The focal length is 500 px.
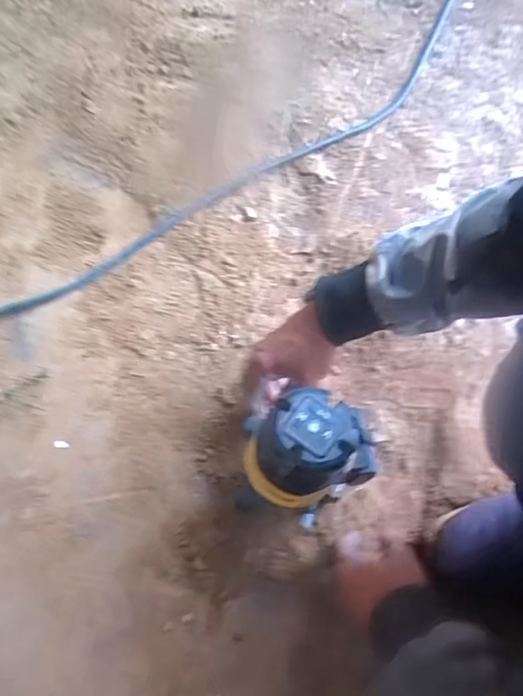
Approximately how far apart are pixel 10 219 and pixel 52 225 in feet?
0.211

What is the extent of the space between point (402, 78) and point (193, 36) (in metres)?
0.384

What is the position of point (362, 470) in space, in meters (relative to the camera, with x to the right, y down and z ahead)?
(0.096, 0.119, 0.484)

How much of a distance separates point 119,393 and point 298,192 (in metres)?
0.425

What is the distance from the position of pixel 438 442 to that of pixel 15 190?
2.317 feet

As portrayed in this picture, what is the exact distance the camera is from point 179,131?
2.758 feet

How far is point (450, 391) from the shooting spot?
65.9 centimetres

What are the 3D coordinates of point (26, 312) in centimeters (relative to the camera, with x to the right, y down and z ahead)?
(-32.0, -4.8, 66.4)

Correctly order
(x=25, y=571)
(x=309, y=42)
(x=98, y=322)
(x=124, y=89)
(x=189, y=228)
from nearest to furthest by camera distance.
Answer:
(x=25, y=571)
(x=98, y=322)
(x=189, y=228)
(x=124, y=89)
(x=309, y=42)

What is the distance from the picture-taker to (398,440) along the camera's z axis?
25.06 inches

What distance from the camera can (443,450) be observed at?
629 millimetres

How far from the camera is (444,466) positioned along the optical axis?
2.044 ft

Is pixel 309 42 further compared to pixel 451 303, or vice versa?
pixel 309 42

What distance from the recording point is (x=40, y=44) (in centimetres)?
92.5

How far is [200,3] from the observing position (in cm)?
103.3

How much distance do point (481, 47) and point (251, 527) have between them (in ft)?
3.191

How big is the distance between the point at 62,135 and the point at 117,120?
0.305 ft

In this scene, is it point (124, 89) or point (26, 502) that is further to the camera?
point (124, 89)

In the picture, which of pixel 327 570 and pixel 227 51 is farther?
pixel 227 51

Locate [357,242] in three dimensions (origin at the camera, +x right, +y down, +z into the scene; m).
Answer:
(0.137, -0.150, 0.757)

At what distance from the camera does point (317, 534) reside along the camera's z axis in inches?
22.44

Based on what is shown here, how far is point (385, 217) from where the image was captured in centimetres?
79.7

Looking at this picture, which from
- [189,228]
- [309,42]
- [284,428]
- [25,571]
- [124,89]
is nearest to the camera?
[284,428]
